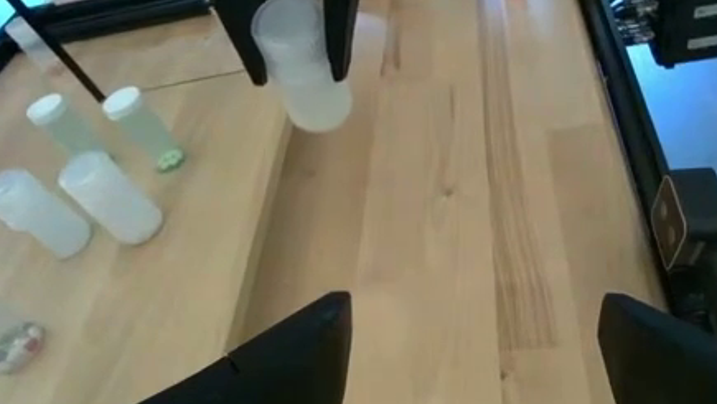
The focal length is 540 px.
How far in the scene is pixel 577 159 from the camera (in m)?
0.38

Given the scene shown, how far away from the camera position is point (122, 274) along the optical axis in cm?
37.1

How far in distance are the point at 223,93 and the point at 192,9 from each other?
0.27 m

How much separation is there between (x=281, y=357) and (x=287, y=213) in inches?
13.90

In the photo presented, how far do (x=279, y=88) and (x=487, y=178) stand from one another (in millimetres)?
192

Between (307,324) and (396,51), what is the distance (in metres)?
0.48

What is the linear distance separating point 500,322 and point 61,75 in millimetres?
634

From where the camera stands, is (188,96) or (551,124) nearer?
(551,124)

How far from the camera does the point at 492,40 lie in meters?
0.50

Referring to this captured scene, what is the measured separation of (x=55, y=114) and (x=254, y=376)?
1.346 feet

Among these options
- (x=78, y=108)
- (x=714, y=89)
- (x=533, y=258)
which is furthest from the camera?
(x=714, y=89)

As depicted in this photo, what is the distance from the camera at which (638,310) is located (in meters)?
0.09

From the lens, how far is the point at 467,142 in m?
0.42

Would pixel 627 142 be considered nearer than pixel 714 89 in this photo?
Yes

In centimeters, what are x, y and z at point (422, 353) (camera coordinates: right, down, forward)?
(3.9, 9.1, 31.3)

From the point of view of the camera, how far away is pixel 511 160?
393mm

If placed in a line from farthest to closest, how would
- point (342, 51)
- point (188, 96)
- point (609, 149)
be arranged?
1. point (188, 96)
2. point (609, 149)
3. point (342, 51)

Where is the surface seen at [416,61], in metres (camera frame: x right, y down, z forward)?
(0.056, -0.133, 0.513)

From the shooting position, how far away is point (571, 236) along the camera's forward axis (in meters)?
0.33

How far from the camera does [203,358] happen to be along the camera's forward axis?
306mm

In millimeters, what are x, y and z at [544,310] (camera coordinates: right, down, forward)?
(112, 65, 306)

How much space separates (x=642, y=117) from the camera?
1.252 feet

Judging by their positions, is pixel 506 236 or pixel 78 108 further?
pixel 78 108
